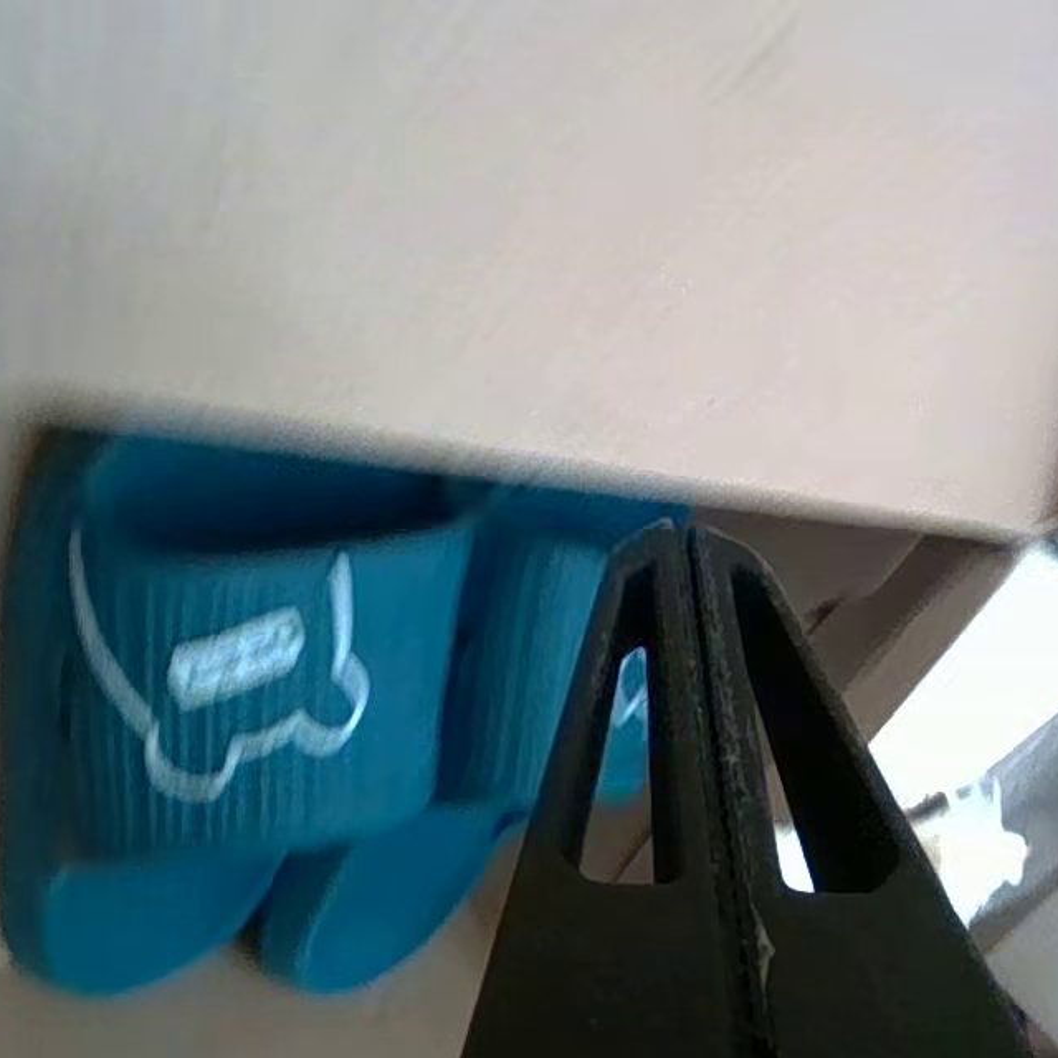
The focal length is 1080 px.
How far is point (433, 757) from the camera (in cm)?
28.4
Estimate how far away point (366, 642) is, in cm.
25.0
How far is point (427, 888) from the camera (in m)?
0.384
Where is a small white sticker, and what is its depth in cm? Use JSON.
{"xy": [227, 663], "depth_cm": 23.4}
